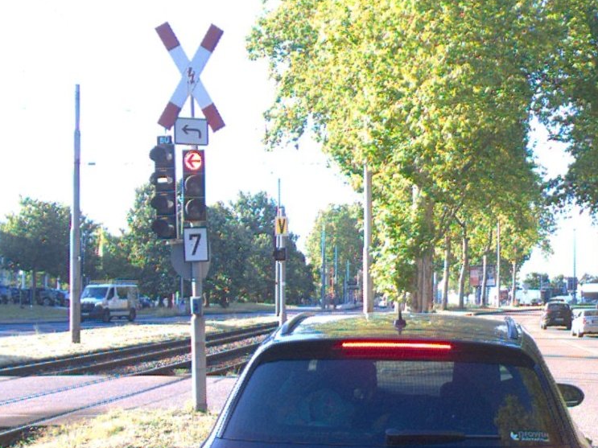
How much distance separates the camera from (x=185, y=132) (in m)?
15.7

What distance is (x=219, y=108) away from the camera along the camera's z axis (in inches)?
626

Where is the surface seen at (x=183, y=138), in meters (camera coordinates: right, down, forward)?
(-1.35, -0.95, 15.69)

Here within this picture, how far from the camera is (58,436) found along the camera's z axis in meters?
14.2

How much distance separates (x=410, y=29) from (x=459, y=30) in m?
1.98

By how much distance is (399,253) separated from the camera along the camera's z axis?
40563mm

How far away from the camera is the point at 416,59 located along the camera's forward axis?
3474cm

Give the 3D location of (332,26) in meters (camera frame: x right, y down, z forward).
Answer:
(1.14, -6.13, 43.07)

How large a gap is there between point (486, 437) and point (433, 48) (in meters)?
34.3

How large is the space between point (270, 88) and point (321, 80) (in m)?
12.7

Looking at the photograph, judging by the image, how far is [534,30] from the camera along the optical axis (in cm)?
3517

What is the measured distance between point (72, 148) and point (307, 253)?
1753cm

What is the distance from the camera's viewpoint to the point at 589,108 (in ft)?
226

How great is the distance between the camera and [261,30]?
213 feet

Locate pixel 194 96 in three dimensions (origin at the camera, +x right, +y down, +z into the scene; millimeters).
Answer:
(-1218, -1430, 15736)

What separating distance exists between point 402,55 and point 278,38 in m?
26.1

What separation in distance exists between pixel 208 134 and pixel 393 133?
84.4 feet

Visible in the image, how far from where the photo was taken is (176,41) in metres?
15.8
